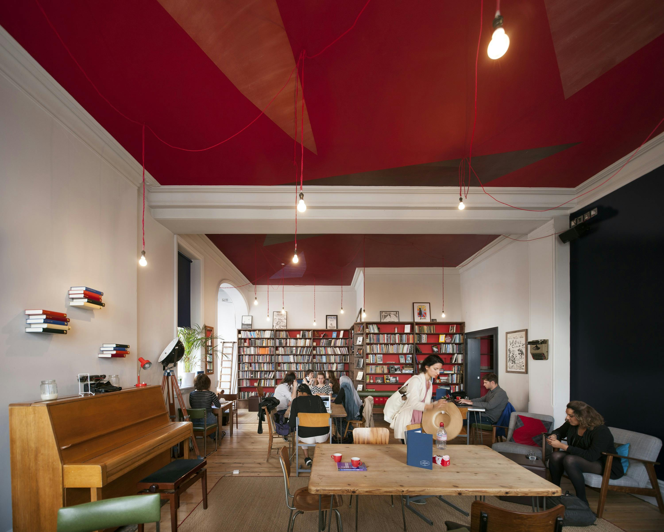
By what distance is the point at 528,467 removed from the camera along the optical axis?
4238mm

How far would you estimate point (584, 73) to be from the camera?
133 inches

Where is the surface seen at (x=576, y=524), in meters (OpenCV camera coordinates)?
(2.15, 2.27, 3.67)

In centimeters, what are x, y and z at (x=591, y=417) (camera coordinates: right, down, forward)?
(260, 152, 417)

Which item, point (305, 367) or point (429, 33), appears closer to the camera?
point (429, 33)

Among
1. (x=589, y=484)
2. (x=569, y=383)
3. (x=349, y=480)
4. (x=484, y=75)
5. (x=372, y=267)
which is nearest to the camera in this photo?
(x=349, y=480)

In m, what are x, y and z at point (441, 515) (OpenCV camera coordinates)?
(1.04, 2.37, 3.96)

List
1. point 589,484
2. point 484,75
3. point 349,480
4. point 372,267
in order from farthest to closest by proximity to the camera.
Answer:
point 372,267 > point 589,484 > point 484,75 > point 349,480

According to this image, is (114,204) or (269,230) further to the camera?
(269,230)

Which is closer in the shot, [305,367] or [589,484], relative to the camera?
[589,484]

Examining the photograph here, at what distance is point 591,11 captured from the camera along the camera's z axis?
2.79 meters

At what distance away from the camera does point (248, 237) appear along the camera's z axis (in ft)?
26.8

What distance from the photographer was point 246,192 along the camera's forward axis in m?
5.69

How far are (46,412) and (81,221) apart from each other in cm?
185

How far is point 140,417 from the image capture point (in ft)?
13.7

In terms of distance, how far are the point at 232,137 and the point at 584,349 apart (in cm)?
502

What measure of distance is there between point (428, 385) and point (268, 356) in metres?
8.90

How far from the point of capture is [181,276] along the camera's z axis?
7.73 meters

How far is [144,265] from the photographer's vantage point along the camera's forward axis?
4.33m

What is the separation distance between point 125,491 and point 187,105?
145 inches

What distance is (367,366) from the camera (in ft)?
34.1

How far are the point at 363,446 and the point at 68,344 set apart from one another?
277 cm

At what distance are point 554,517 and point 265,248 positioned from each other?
7507 millimetres
